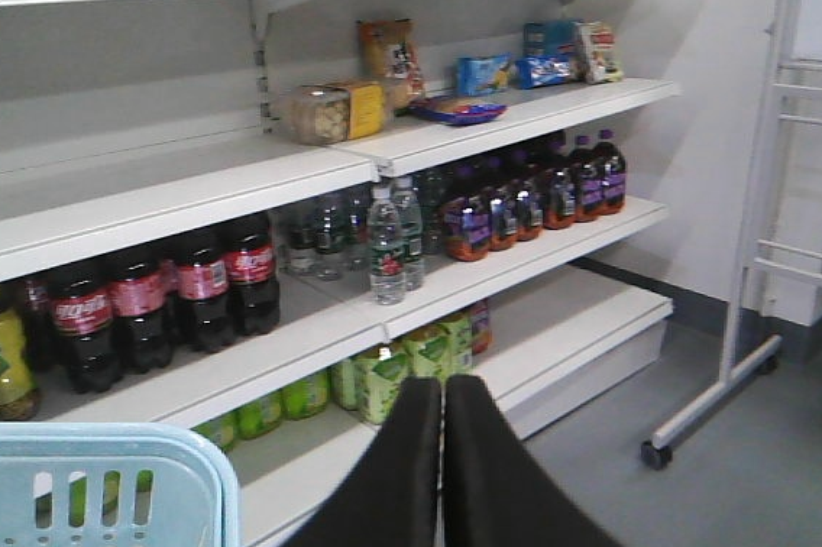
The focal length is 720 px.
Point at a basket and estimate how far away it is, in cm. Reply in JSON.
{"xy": [89, 533], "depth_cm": 38.8}
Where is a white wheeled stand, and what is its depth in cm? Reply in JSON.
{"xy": [754, 261], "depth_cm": 150.3}
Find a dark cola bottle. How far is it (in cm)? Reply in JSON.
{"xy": [253, 293], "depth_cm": 119.5}
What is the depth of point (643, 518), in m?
1.38
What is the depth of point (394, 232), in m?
1.28
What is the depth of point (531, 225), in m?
1.58
